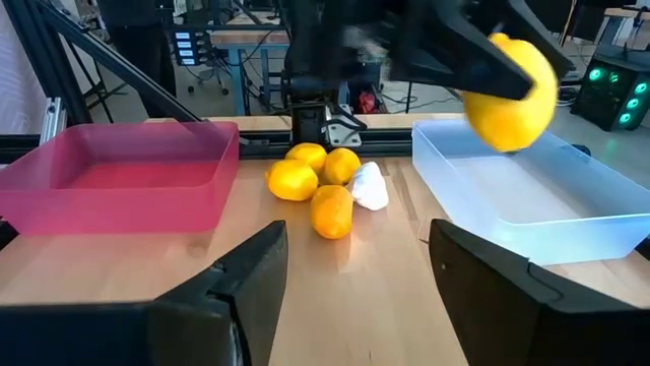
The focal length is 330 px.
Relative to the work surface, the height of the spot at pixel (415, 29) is 233 mm.
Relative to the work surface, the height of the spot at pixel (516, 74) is 215 mm.
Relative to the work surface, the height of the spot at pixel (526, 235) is 48 mm.
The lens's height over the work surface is 259 mm.
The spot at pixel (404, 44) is 225 mm above the work surface.
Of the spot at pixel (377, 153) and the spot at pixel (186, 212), the spot at pixel (377, 153) is lower.
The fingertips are 185 mm off the work surface.
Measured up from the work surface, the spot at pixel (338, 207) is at 39 mm.
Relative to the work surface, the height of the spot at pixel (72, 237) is 0 mm.
